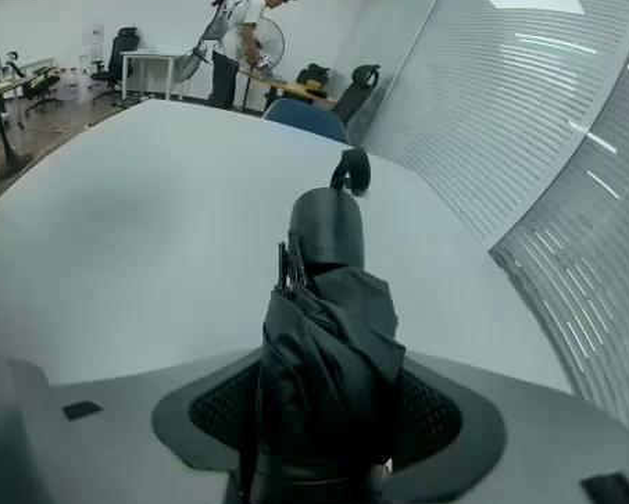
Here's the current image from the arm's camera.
**Question:** the depth at the spot at (193, 92)? (in millimetres) A rough figure will do. Use a full sentence.
**Answer:** The spot at (193, 92) has a depth from the camera of 2348mm.

**Question:** Less than 200mm from the camera: is that where the spot at (243, 250) is?
**Answer:** No

**Question:** How far is the spot at (503, 121) beyond the spot at (296, 257) as seen from the camera? (in millimetres) A rough figure will do. Use a full sentence.
**Answer:** From the camera, the spot at (503, 121) is more distant than the spot at (296, 257) by 318mm.

**Question:** Please verify whether the lens is less than 1000mm from the spot at (271, 138).
**Answer:** Yes

